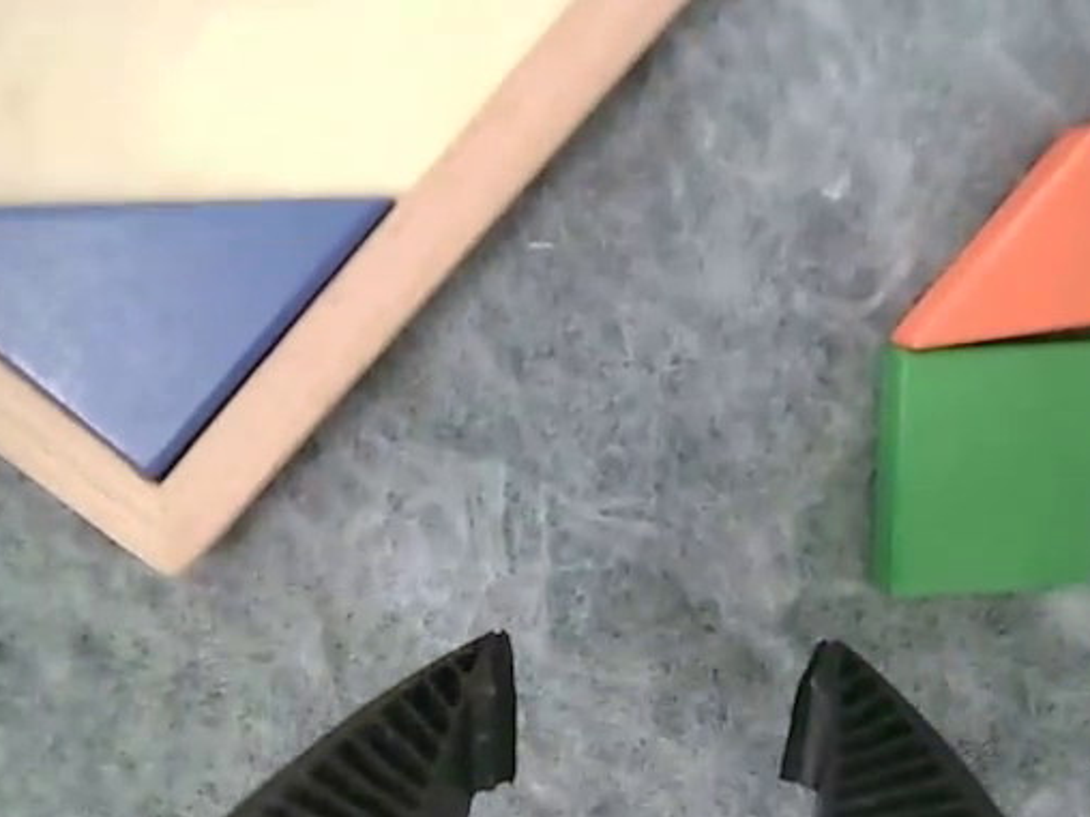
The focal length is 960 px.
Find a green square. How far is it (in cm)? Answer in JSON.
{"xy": [1007, 440], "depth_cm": 13.3}
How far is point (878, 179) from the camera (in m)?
0.131
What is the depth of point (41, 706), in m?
0.145
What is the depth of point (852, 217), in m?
0.132
